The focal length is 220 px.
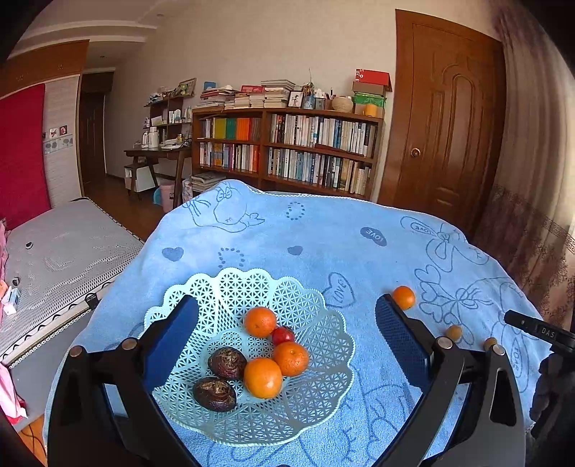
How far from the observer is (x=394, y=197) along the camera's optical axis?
4.768 ft

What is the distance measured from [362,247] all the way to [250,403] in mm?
377

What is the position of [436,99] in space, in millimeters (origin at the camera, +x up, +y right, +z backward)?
(917, 1025, -1018)

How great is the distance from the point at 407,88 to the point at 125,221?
9.576ft

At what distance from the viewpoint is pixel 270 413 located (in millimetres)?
160

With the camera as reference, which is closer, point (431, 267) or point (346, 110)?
point (431, 267)

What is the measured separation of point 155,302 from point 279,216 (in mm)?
373

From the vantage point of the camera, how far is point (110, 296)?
0.708 ft

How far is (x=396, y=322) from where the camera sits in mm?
87

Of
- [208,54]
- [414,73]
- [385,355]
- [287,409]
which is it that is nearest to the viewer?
[287,409]

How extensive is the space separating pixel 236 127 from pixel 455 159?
1723 millimetres

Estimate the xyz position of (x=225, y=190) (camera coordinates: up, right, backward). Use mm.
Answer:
(97, -129, -462)

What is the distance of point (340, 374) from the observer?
177mm

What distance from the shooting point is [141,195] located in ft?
8.85

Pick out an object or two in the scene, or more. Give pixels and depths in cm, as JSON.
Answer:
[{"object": "pale green lattice basket", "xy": [325, 402], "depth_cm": 15.2}]

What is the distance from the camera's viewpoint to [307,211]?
0.57 m

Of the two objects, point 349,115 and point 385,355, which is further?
point 349,115

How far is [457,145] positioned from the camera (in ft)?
3.52
